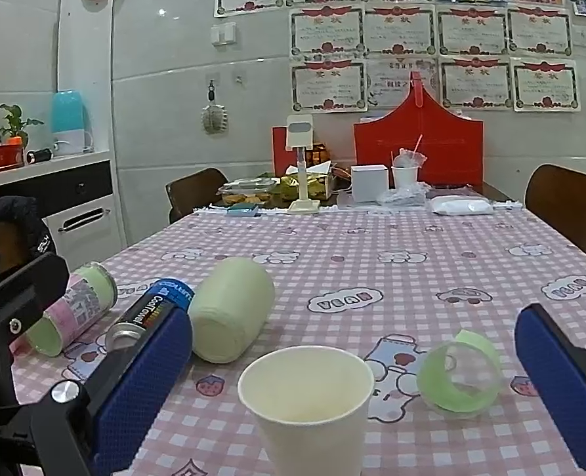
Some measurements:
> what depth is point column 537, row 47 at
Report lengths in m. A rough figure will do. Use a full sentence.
The camera is separated from point column 537, row 47 by 1.15 m.
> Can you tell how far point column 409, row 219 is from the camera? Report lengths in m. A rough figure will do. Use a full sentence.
Measured from the camera, point column 409, row 219 is 0.83 m away.
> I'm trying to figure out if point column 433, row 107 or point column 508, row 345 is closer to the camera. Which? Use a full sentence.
Out of point column 433, row 107 and point column 508, row 345, closest to the camera is point column 508, row 345.
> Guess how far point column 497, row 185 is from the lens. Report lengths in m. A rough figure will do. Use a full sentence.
The estimated depth of point column 497, row 185 from the camera is 1.34 m.
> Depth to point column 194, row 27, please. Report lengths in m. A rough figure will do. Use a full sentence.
Relative to the camera, point column 194, row 27 sits at a depth of 1.43 m.
